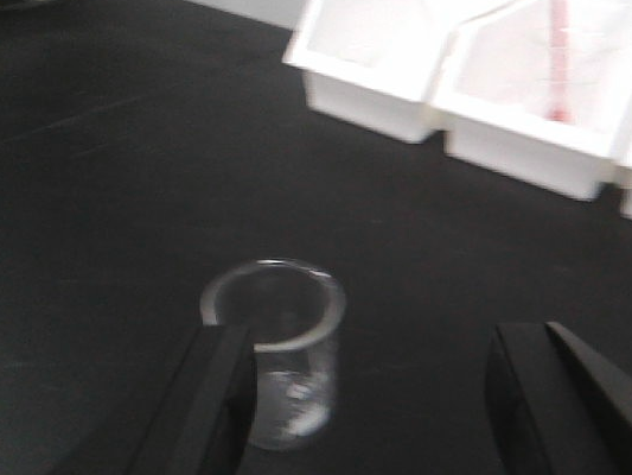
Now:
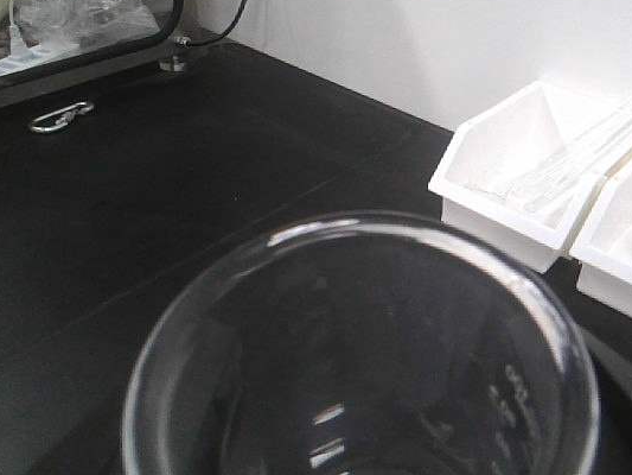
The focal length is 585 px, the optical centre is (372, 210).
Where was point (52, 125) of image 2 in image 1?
out of view
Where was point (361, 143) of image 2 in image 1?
[236, 51]
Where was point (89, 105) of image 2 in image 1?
out of view
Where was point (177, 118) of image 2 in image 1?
[29, 35]
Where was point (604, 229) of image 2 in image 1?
[471, 81]
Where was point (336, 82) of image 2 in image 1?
[218, 5]
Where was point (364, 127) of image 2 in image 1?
[243, 40]
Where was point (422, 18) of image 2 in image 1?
out of view
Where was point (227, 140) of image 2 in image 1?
[81, 51]
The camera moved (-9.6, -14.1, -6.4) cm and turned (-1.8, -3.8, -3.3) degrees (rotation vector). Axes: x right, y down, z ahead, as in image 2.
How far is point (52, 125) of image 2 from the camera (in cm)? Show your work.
Same point in image 1: out of view, so can't triangulate
Depth: about 78.8 cm
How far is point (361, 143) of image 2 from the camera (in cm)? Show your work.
Same point in image 1: (236, 51)
Lens distortion: small
Without the rotation = (236, 51) rotated by (1.8, 3.8, 3.3) degrees = (285, 27)
Disparity in y = 27 - 143 = -116 px
Pixels from centre = 27 - 210 = -183 px
Depth = (focal length * move down - pixels from centre * move ahead) / disparity = (585 * (-14.1) - (-183) * (-6.4)) / (-116) = (-8248.5 - 1171.2) / (-116) = -9419.7 / (-116) = 81.2 cm
